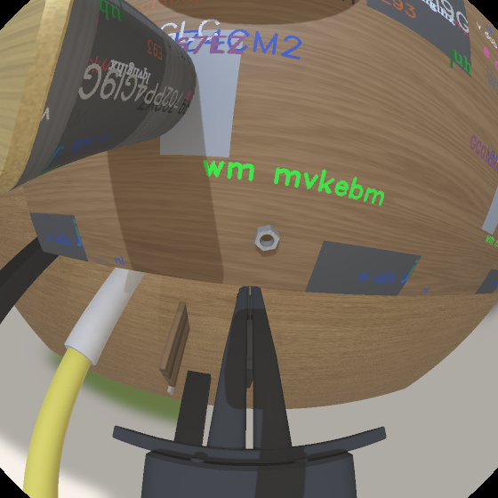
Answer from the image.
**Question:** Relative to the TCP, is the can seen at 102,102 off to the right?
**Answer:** No.

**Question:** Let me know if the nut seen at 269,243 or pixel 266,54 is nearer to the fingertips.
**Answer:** It would be the nut seen at 269,243.

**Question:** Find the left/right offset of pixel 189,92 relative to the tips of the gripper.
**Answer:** Best guess: 3 cm to the left.

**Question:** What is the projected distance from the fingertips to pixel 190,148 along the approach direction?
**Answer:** About 5 cm, forward only.

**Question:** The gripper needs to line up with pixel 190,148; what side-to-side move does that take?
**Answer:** 4 cm to the left, approximately.

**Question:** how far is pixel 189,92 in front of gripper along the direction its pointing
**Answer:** Approx. 4 cm.

